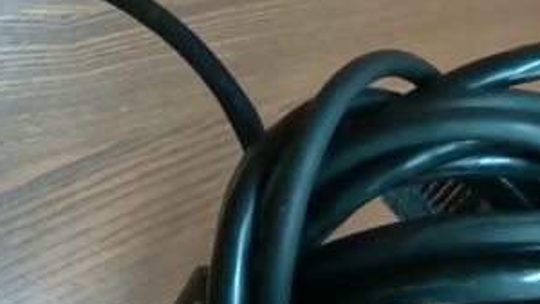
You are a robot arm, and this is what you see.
(1) Less than 10 centimeters from the camera: is that where pixel (486, 283) is?
Solution: Yes
(2) For the log: distance between pixel (112, 140) and pixel (179, 281)? Measure in cm. A rough figure will do.
Solution: ~12 centimeters
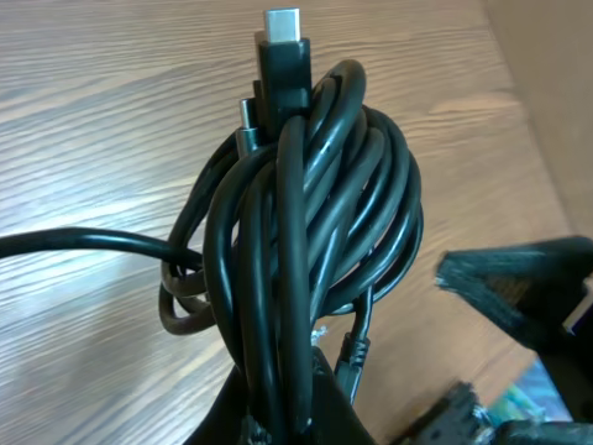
(3) Less than 30 centimeters from the camera: is that where pixel (410, 406) is?
Solution: No
(4) For the log: distance between pixel (418, 412) and pixel (51, 77)? Measure in cm. A rough figure will do.
Solution: ~55 centimeters
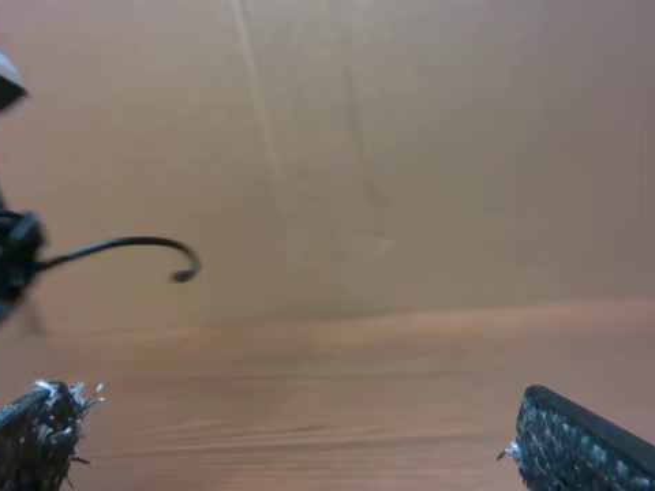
(5) Less than 20 centimeters from the camera: is that where pixel (583, 392) is?
Solution: No
(6) For the log: distance between pixel (583, 392) and pixel (652, 182)? Measure in cm. A rough figure will do.
Solution: ~27 centimeters
